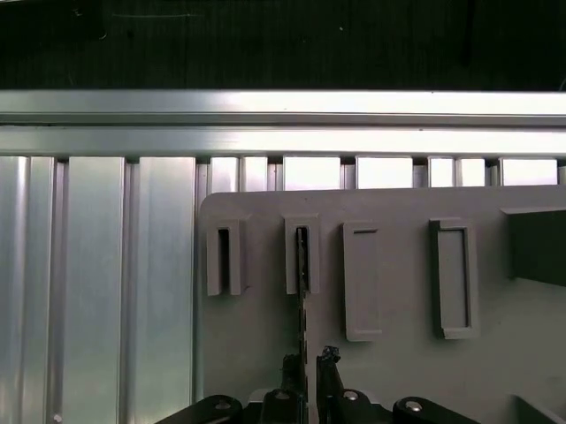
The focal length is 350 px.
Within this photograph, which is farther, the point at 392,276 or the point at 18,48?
the point at 18,48

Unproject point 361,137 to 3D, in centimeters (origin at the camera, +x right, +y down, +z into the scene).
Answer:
(4.4, -4.4, 19.2)

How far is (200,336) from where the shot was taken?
0.619 ft

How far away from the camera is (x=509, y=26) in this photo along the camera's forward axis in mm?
1002

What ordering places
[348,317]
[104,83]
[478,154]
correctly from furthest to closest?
[104,83]
[478,154]
[348,317]

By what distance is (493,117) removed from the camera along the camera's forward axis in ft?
0.630

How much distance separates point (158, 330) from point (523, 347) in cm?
19.3

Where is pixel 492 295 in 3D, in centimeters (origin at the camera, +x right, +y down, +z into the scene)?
(11.0, 4.1, 18.2)

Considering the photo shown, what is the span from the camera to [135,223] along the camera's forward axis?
7.54 inches

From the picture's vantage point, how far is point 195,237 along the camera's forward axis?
191 millimetres

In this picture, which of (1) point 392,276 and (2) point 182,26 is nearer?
(1) point 392,276

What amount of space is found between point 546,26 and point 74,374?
135.1 centimetres

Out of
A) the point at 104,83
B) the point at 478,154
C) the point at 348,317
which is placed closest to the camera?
the point at 348,317

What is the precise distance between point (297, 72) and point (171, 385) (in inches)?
37.62

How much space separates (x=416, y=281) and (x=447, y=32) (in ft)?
3.551

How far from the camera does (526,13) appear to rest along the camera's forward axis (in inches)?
39.46

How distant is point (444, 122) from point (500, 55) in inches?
41.60

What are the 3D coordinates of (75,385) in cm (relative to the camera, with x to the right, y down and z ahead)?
(-11.2, 9.2, 18.9)

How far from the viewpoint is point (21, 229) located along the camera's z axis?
0.627 feet

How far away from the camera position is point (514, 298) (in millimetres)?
182

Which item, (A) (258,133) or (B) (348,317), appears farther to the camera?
(A) (258,133)

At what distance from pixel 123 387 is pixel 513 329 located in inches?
8.28

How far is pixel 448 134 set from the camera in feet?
0.631
